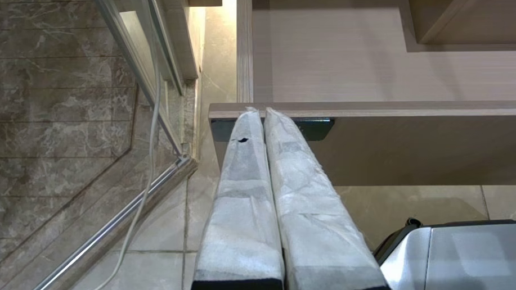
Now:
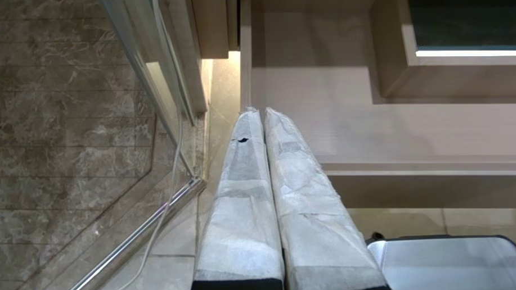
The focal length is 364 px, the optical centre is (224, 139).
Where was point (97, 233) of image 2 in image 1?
[63, 224]
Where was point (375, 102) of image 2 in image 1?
[409, 49]
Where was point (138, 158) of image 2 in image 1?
[115, 134]
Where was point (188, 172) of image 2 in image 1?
[175, 150]
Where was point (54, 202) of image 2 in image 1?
[13, 187]
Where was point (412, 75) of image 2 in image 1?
[463, 8]
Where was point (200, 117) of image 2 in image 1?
[190, 85]
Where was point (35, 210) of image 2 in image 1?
out of view
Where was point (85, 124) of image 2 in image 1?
[53, 96]
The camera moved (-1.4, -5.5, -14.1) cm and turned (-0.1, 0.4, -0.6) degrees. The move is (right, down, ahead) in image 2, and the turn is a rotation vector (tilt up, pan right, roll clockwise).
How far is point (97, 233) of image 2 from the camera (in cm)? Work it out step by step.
In image 1: (63, 224)
Lens distortion: small
With the camera's turn undone = (63, 224) rotated by (0.1, -0.4, 0.6) degrees = (59, 222)
Shift in x = 59 - 97 = -38 px
Pixels from centre = 59 - 224 = -165 px
Depth = (focal length * move right - pixels from centre * move ahead) / shift = (364 * (-1.4) - (-165) * (-14.1)) / (-38) = (-509.6 - 2326.5) / (-38) = -2836.1 / (-38) = 74.6 cm
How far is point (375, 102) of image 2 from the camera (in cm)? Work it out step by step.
In image 1: (409, 49)
Lens distortion: small
With the camera's turn undone = (409, 49) rotated by (0.1, -0.4, 0.6) degrees = (407, 51)
Shift in y = 51 - 102 = -51 px
Pixels from centre = 51 - 139 = -88 px
Depth = (focal length * move down - pixels from centre * move ahead) / shift = (364 * (-5.5) - (-88) * (-14.1)) / (-51) = (-2002 - 1240.8) / (-51) = -3242.8 / (-51) = 63.6 cm
